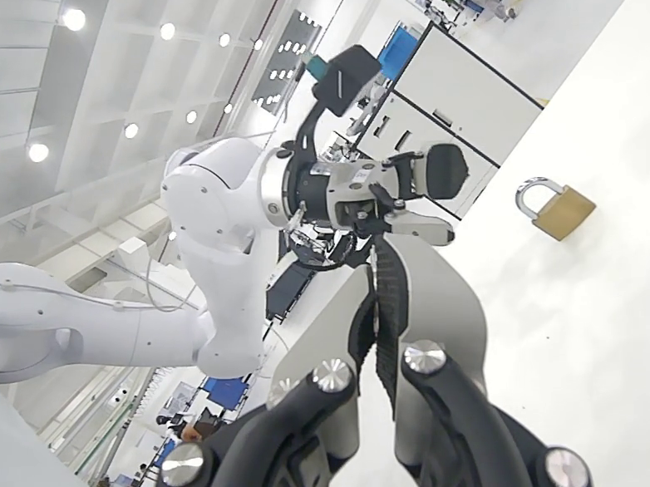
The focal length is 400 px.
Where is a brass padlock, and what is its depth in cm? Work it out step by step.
Position in the image: (565, 210)
Opposite edges: (535, 225), (565, 186)
Size in pixels = sqrt((565 - 535)**2 + (225 - 186)**2) = 49 px
True size ~ 4.1 cm
Depth = focal length * true size / size in pixels = 400 * 4.1 / 49 = 33.5 cm
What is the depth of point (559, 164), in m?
0.435
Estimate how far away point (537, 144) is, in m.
0.521
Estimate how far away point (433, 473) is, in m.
0.081
